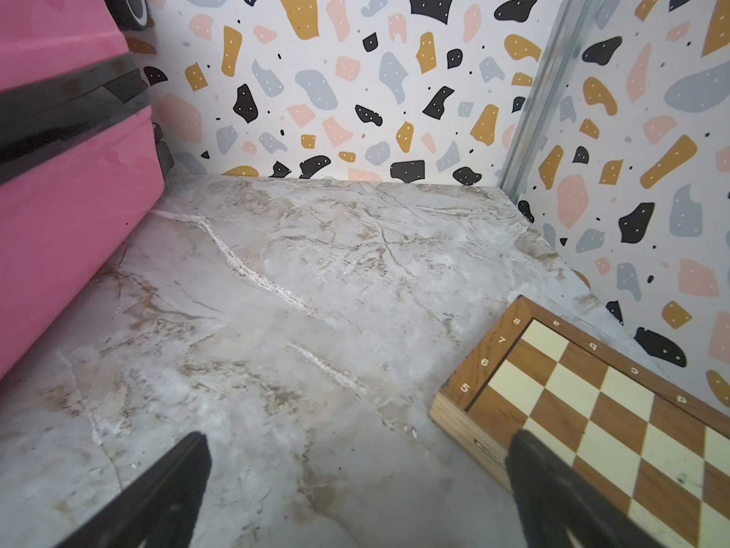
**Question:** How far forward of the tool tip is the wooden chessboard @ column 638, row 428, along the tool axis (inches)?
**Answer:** around 2.3in

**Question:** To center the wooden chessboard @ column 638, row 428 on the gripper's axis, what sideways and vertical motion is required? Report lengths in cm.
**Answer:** right 15.8cm, down 6.5cm

